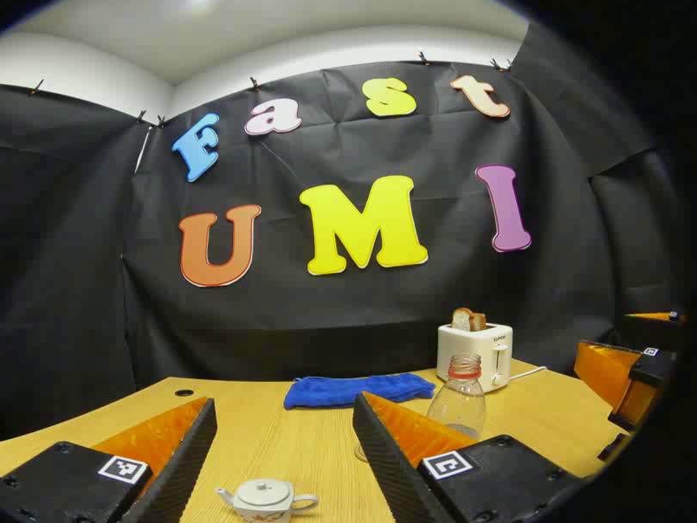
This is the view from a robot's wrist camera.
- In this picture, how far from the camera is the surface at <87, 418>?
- 10.5 inches
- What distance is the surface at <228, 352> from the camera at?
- 27.9 inches
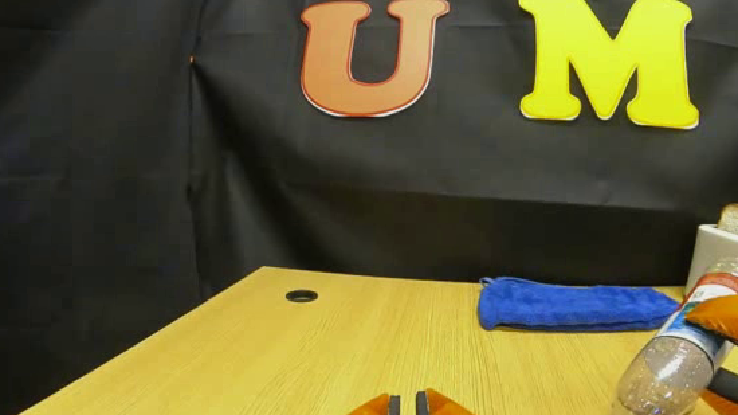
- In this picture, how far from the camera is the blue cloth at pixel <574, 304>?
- 21.7 inches
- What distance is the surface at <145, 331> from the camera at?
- 30.6 inches
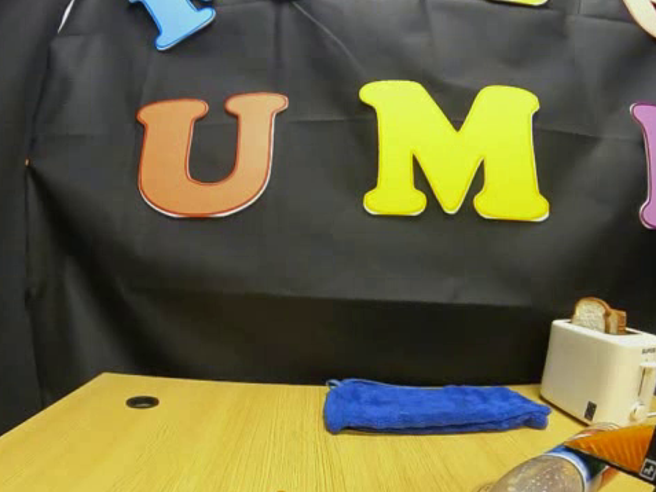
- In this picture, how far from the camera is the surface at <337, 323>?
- 28.5 inches
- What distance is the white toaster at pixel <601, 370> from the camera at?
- 20.3 inches
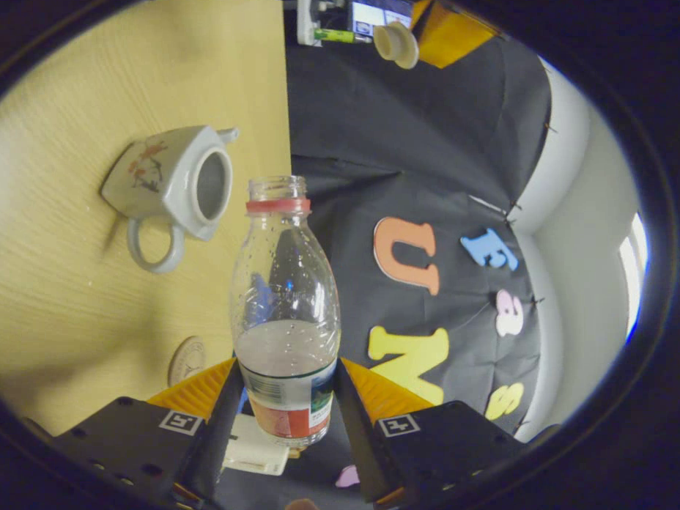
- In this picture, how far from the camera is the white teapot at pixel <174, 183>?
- 3.0 inches
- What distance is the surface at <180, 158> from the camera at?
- 3.0 inches
